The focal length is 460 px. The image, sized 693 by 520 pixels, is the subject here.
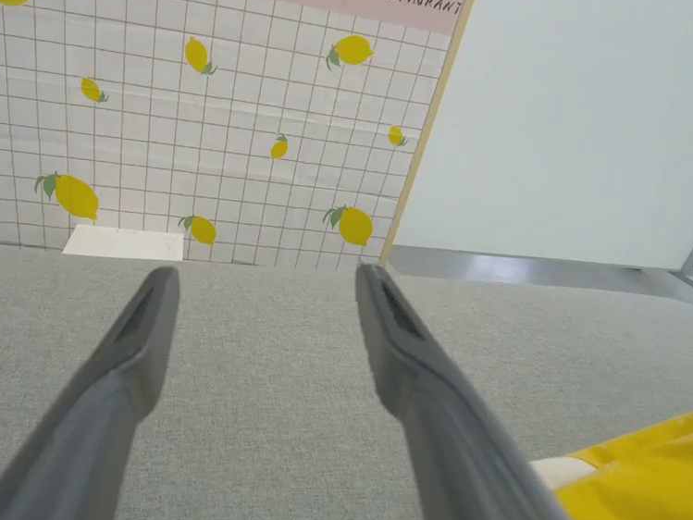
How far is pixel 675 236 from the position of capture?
1.628 m

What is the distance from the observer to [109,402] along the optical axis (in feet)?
0.229

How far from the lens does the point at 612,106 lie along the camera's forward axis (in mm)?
1294

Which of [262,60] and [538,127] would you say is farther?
[538,127]

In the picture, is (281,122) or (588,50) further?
(588,50)

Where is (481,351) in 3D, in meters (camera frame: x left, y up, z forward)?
(-0.112, -0.077, 0.417)

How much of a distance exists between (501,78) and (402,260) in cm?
50.4

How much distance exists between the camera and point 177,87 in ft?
2.501

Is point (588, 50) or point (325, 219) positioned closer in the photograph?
point (325, 219)

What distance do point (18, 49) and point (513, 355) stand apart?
84.2cm

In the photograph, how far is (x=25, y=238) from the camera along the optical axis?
2.622ft

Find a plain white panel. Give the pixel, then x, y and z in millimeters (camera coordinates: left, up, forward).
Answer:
[584,99], at (-590, 408, 1258)

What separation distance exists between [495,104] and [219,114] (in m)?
0.708

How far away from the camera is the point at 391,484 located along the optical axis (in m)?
0.267

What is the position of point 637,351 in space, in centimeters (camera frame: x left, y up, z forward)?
(-28.0, -8.9, 50.0)

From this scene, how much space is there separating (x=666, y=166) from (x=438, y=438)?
5.495 ft

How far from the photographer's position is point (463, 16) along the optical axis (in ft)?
2.835

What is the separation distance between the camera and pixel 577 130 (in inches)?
51.26
